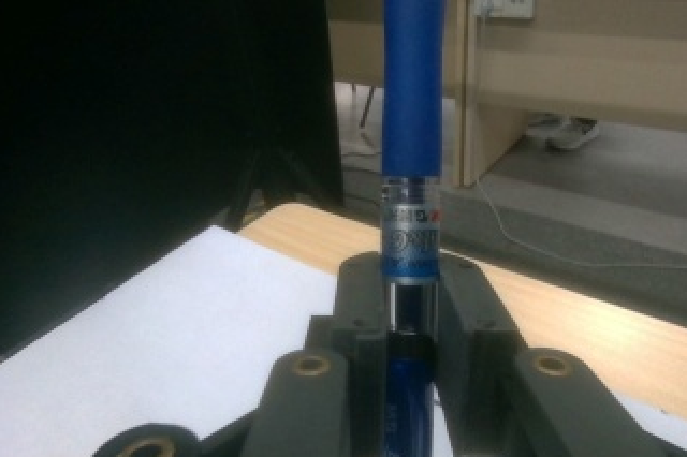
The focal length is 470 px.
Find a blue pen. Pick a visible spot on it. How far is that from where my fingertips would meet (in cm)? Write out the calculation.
Where the fingertips would meet: at (401, 284), depth: about 11.2 cm
Blue pen: at (413, 33), depth: about 8.5 cm
Ahead = object depth - fingertip depth = 8.5 - 11.2 = -2.7 cm
Right of the fingertips: about 0.0 cm
Down from the fingertips: about -4.7 cm
Distance = sqrt(ahead^2 + right^2 + down^2) = sqrt((-2.7)^2 + 0.0^2 + (-4.7)^2) = 5.4 cm
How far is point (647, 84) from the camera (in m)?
1.243
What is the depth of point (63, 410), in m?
0.301
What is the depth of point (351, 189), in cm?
184.2
